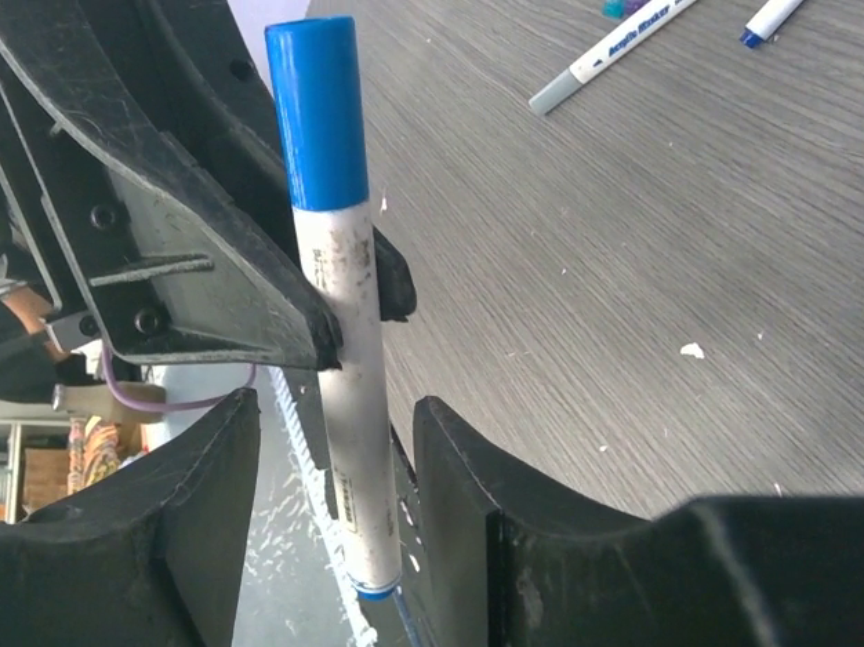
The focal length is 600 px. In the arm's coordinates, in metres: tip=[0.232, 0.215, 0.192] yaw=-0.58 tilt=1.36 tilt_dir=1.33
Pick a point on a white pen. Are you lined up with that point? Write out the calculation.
White pen: at (631, 32)
Where the gripper would land if lowered straight down: (712, 448)
Error right in the picture ≈ 0.005 m (measured in the arm's xy plane; from this camera angle, the point appears left of the landing spot)
Error up in the picture ≈ 0.200 m
Picture right, in the arm's axes = (cos(yaw), sin(yaw)) = (cos(-0.58), sin(-0.58)) = (0.836, -0.548)
Picture up, in the arm's axes = (-sin(yaw), cos(yaw)) = (0.548, 0.836)
Move = error right · picture right + error up · picture up = 0.005 · (0.836, -0.548) + 0.200 · (0.548, 0.836) = (0.114, 0.164) m
Target = tip + move = (0.232, 0.215) + (0.114, 0.164) = (0.346, 0.379) m
Length of the move = √(0.114² + 0.164²) = 0.200 m
Lined up (within 0.02 m)? 0.200 ≥ 0.02, so no
